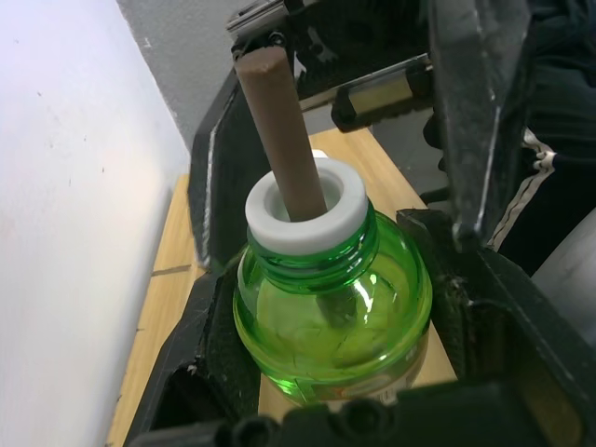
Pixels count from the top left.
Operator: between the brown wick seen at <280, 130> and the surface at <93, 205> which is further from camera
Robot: The surface at <93, 205>
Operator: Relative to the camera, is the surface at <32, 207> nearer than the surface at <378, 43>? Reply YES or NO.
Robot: NO
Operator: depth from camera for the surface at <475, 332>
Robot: 6.4 cm
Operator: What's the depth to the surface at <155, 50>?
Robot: 62.7 cm
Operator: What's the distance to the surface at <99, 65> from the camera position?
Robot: 42.6 cm
